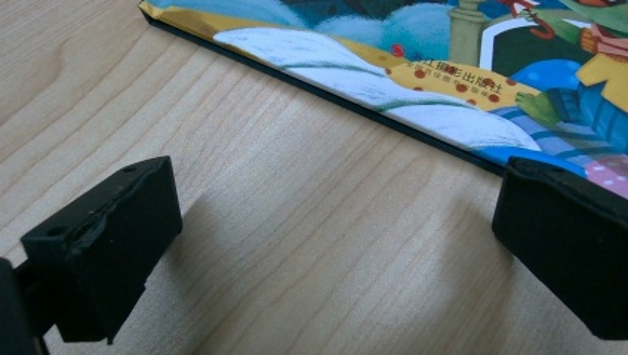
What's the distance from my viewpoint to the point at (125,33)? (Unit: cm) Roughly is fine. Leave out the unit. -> 12
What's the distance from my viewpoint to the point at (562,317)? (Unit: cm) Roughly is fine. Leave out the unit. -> 9
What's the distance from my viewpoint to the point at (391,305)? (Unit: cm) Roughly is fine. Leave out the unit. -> 9
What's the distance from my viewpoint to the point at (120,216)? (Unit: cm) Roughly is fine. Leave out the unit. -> 6
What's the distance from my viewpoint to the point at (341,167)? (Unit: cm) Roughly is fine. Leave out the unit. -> 10
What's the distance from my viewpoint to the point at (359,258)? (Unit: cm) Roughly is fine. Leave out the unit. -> 9
